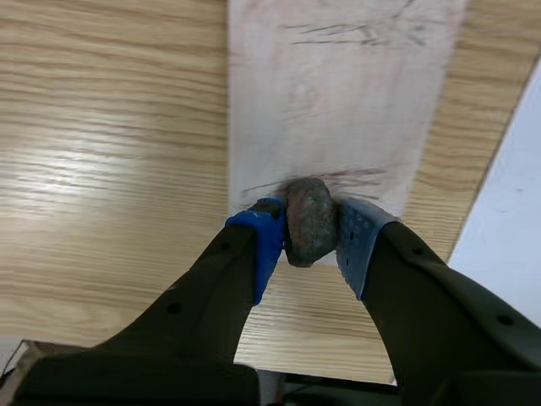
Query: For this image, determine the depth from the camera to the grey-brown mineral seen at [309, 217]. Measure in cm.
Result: Its depth is about 12.8 centimeters.
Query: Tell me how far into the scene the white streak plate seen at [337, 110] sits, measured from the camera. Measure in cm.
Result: About 9.8 centimeters from the camera.
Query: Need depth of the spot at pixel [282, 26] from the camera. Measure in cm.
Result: Looks like 8.8 centimeters.
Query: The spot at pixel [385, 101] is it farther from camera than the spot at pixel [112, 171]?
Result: no
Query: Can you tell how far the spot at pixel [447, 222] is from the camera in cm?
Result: Roughly 13.0 centimeters.
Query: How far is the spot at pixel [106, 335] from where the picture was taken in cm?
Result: Somewhere near 17.8 centimeters.
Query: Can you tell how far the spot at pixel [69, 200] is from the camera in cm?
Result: Roughly 13.6 centimeters from the viewpoint.
